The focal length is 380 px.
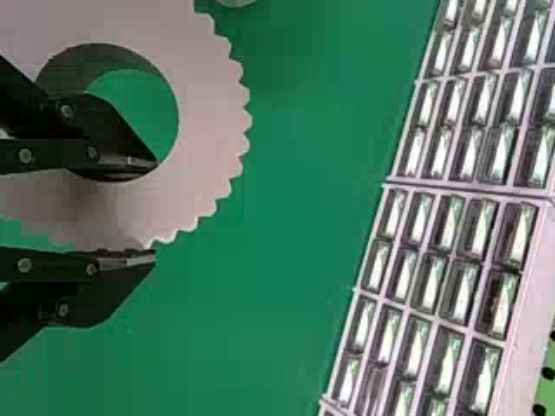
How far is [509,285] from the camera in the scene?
39.0 cm

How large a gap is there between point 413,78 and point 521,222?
287 mm

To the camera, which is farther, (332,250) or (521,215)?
(332,250)

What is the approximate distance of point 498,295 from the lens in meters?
0.395

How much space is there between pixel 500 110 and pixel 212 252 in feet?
1.293

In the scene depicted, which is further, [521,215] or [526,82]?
[526,82]

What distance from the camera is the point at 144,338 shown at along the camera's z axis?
364 millimetres

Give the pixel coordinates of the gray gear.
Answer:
[205,130]

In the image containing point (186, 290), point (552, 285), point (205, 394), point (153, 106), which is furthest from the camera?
point (552, 285)

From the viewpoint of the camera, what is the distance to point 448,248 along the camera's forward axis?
0.450 meters

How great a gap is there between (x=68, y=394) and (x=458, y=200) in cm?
46.0

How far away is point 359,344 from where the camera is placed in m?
0.510

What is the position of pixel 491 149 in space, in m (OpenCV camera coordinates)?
(0.267, -0.073, 0.446)

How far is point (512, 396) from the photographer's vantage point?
40.2 centimetres

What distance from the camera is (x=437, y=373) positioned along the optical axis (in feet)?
1.384

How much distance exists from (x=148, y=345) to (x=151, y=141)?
19.4 cm

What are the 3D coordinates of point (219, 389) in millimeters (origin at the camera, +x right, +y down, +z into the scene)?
(-65, 205, 426)

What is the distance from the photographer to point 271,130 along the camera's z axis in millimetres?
420
